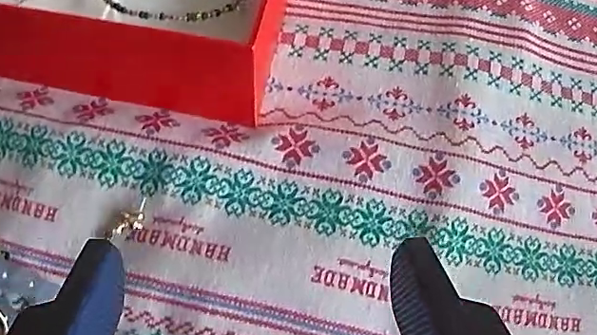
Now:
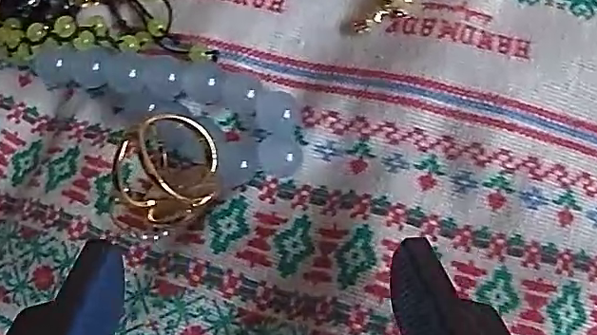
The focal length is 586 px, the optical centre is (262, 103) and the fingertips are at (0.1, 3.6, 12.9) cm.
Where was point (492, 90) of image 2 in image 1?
[199, 285]
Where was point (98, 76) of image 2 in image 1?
out of view
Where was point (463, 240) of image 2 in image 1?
out of view
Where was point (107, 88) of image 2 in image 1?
out of view
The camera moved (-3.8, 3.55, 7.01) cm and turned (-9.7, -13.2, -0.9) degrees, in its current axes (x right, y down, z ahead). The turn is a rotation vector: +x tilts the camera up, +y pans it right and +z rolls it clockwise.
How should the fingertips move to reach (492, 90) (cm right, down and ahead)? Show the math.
Match in image 1: (199, 285)
Lens distortion: too large to triangulate
Estimated depth ≈ 15.4 cm
Right of the camera ≈ 6.4 cm
Down from the camera ≈ -0.4 cm
From the fingertips = (right, down, depth) − fingertips = (6.4, -0.4, 15.4) − (0.1, 3.6, 12.9) = (6.3, -4.0, 2.5) cm
Would closing now pinch that exact spot? no
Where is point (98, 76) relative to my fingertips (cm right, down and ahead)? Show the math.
Match in image 1: out of view, so can't triangulate
Estimated depth ≈ 17.1 cm
Right of the camera = (x − centre x) × depth ÷ focal length = (98 − 262) × 17.1 ÷ 586 = -4.8 cm
Down from the camera = (y − centre y) × depth ÷ focal length = (76 − 103) × 17.1 ÷ 586 = -0.8 cm
From the fingertips = (right, down, depth) − fingertips = (-4.8, -0.8, 17.1) − (0.1, 3.6, 12.9) = (-4.9, -4.4, 4.2) cm
Would closing now pinch that exact spot? no
